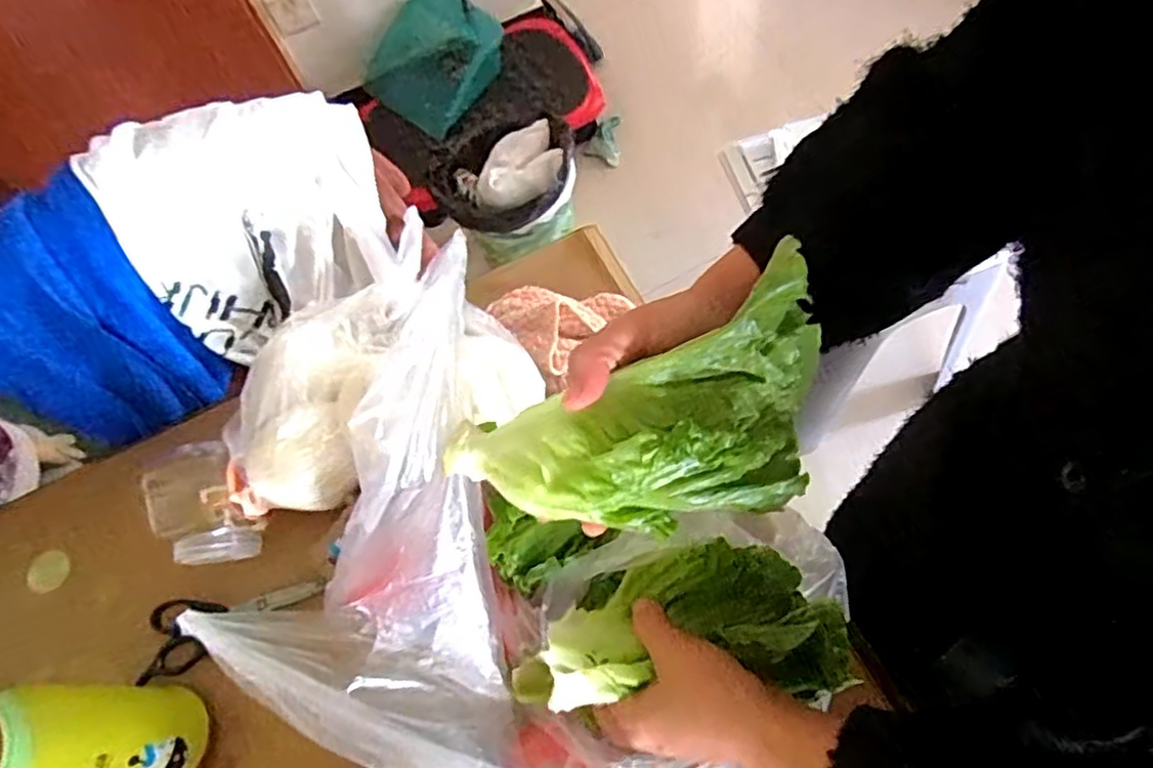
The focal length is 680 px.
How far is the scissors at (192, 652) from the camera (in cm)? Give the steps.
Edge pixels: (137, 686), (319, 580)
Real size across the view ≈ 15.8 cm
Apparent size = √((319 − 137)² + (686 − 580)²) = 211 px
Distance from the camera = focal length × real size / apparent size = 680 × 15.8 / 211 = 50.9 cm
